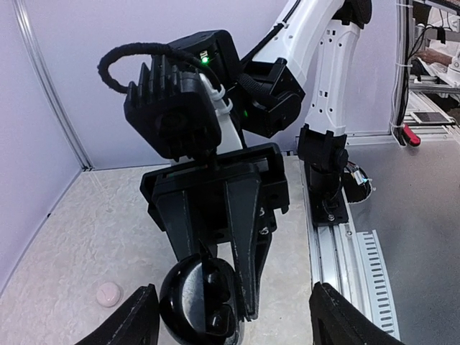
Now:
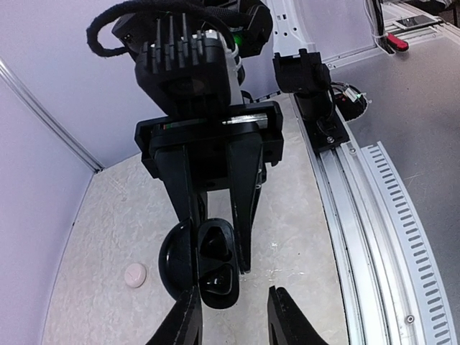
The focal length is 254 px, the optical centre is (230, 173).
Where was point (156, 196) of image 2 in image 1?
[145, 220]
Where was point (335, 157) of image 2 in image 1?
[331, 235]
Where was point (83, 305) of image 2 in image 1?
[42, 305]
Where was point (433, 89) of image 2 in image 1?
[432, 191]
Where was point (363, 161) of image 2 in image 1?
[356, 245]
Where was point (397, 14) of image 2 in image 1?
[416, 106]
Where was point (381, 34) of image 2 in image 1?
[398, 125]
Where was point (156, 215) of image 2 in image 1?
[141, 239]
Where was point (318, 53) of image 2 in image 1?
[343, 136]
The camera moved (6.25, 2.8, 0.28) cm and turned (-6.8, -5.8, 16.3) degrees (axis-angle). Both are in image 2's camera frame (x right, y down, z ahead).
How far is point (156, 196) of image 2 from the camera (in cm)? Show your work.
Match in image 1: (145, 220)
Lens distortion: too large to triangulate
Depth ≈ 56.7 cm
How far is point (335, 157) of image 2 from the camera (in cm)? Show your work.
Match in image 1: (331, 235)
Lens distortion: too large to triangulate
Depth ≈ 40.9 cm
